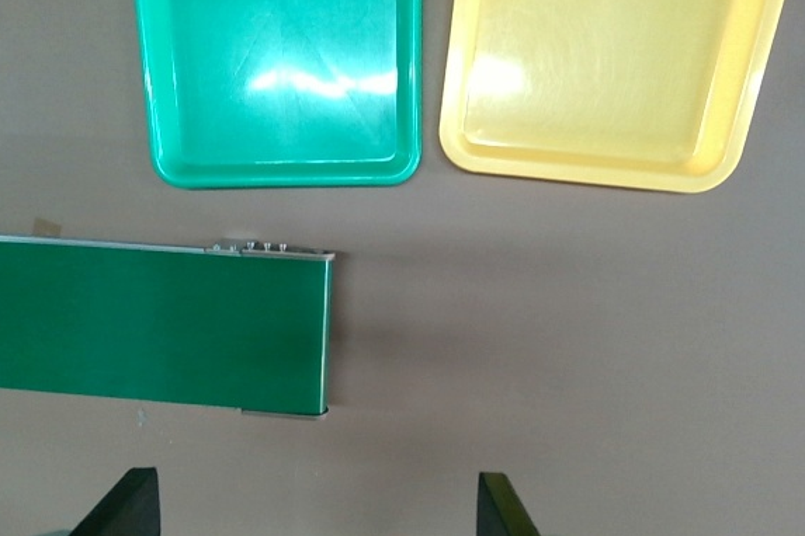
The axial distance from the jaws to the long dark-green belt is 34.2 cm.
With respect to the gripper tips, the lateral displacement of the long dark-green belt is 20.9 cm left.
